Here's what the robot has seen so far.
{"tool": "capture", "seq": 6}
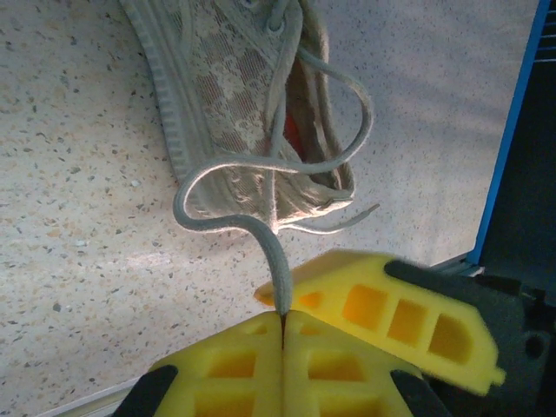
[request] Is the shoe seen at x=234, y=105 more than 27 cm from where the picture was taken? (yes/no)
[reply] no
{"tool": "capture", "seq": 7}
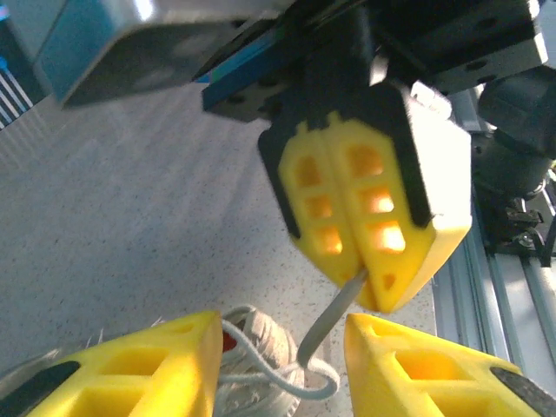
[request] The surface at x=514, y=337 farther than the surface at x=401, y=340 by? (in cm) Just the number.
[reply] 20
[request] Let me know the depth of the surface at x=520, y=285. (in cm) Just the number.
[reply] 31
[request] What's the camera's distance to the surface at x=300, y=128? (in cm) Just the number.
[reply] 10
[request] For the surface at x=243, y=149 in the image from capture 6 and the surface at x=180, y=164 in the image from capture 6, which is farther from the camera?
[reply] surface at x=180, y=164 in the image from capture 6
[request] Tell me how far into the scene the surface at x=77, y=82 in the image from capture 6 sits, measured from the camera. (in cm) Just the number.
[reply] 16
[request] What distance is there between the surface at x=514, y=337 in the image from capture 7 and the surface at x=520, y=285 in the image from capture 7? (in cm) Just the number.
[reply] 6
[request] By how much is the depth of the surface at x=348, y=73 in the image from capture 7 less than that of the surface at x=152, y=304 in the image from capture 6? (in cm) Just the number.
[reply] 12
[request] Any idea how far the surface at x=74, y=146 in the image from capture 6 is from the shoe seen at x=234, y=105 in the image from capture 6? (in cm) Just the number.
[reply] 8
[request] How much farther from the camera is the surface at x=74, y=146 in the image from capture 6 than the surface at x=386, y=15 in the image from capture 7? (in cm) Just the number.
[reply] 7
